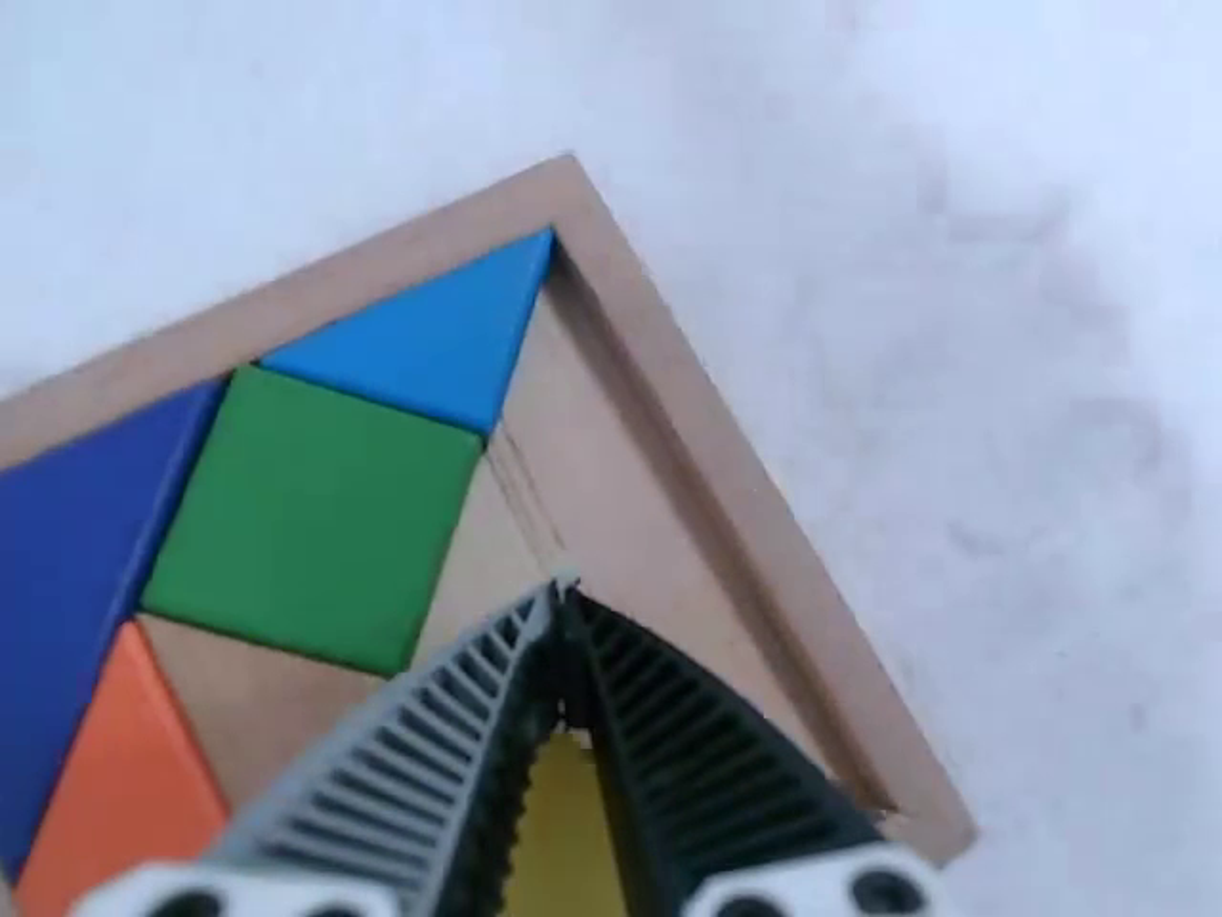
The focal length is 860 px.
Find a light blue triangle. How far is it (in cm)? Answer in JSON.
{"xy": [430, 346], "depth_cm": 13.5}
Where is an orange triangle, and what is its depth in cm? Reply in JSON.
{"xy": [119, 793], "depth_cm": 11.4}
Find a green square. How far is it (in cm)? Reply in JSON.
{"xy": [317, 514], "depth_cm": 12.7}
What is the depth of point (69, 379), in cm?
12.8
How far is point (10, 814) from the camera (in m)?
0.111
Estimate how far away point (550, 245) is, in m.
0.143
